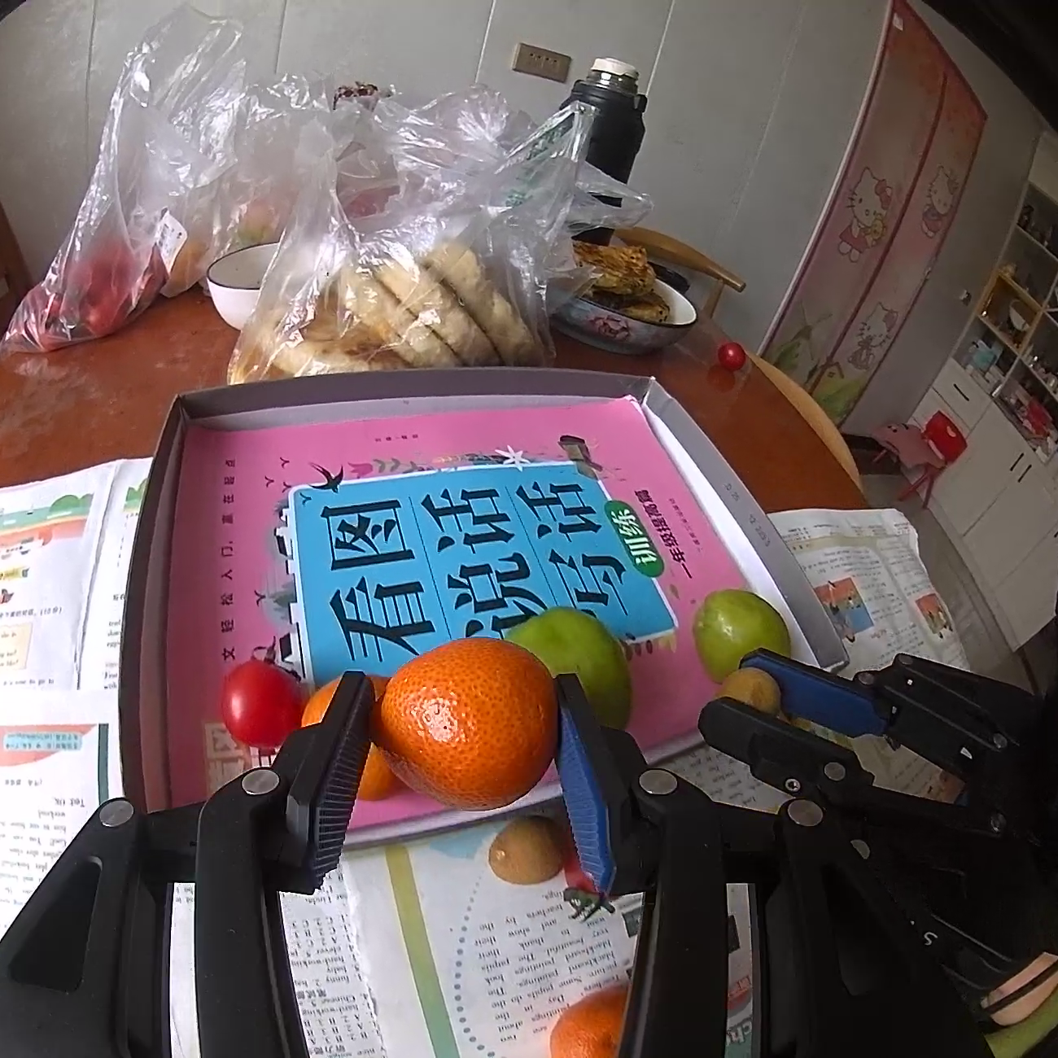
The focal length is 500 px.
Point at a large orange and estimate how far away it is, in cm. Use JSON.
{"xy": [468, 714], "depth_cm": 9.9}
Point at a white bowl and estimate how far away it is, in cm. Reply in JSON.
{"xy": [238, 273], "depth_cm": 33.8}
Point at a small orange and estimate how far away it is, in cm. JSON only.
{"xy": [378, 784], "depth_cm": 13.7}
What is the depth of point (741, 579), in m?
0.25
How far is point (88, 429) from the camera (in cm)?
26.3
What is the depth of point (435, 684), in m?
0.10
